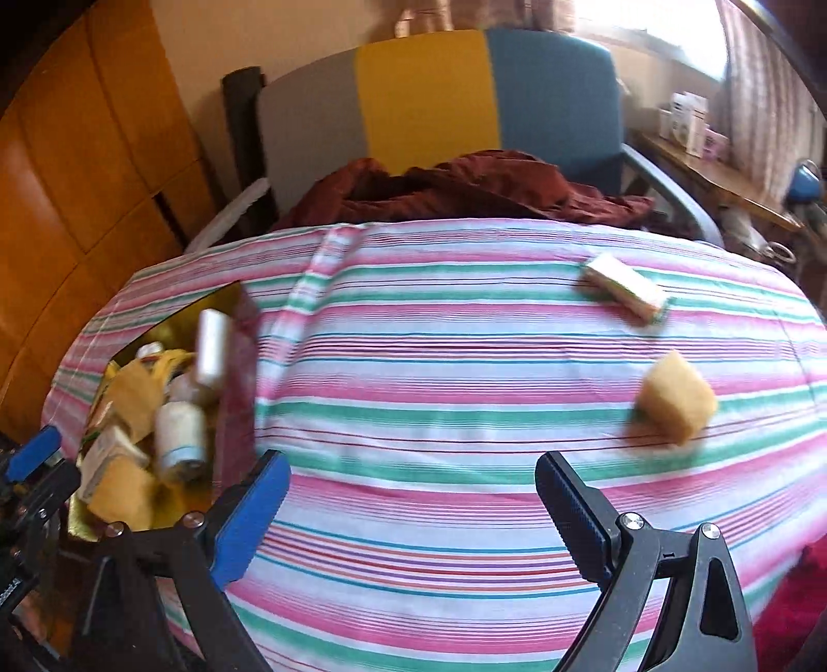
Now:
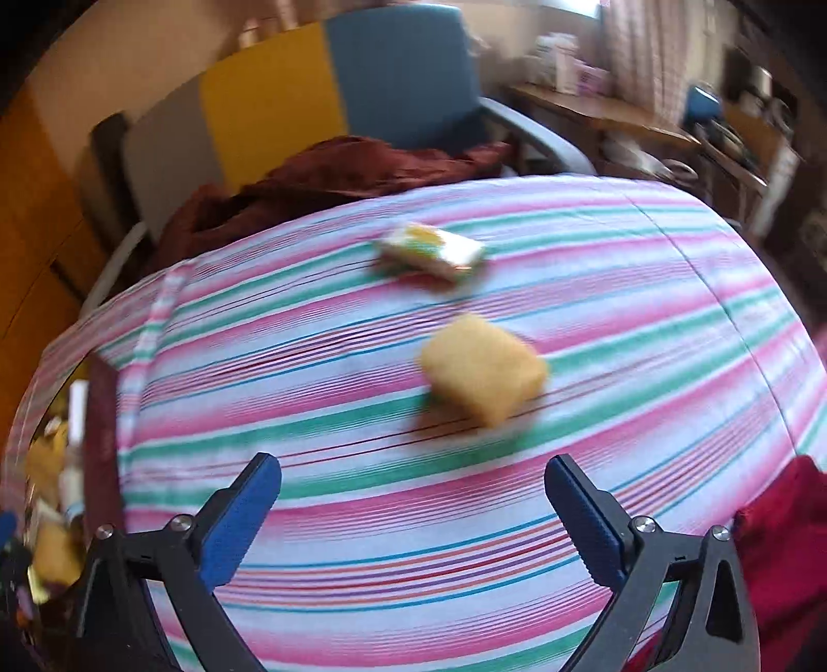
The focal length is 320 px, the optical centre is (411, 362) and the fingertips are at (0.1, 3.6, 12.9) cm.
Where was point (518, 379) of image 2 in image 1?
[709, 410]
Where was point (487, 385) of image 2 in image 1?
[692, 412]
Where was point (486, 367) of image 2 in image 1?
[692, 397]
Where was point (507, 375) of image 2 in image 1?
[703, 407]
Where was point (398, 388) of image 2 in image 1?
[613, 400]
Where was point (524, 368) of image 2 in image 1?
[711, 403]
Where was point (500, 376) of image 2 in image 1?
[699, 407]
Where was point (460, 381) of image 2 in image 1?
[676, 404]
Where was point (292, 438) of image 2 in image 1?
[519, 426]
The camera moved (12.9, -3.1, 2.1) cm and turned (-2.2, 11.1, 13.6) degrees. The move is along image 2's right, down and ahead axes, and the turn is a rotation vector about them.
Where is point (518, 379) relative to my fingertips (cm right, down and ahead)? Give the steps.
Same point in image 1: (709, 410)
Lens distortion: too large to triangulate
Depth by eye ≈ 17.8 cm
Right of the camera ≈ 6.2 cm
Down from the camera ≈ 1.0 cm
Offset = (right, down, depth) - fingertips = (6.2, 1.0, 17.8) - (0.1, 3.6, 12.9) = (6.1, -2.6, 4.9) cm
Is that point where the fingertips would close? no
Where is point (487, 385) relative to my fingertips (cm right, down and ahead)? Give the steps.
Same point in image 1: (692, 412)
Lens distortion: too large to triangulate
Depth by eye ≈ 17.9 cm
Right of the camera = (x - centre x) * depth / focal length = (487 - 411) * 17.9 / 320 = 4.3 cm
Down from the camera = (y - centre y) * depth / focal length = (385 - 362) * 17.9 / 320 = 1.3 cm
Offset = (right, down, depth) - fingertips = (4.3, 1.3, 17.9) - (0.1, 3.6, 12.9) = (4.2, -2.3, 5.0) cm
Is that point where the fingertips would close? no
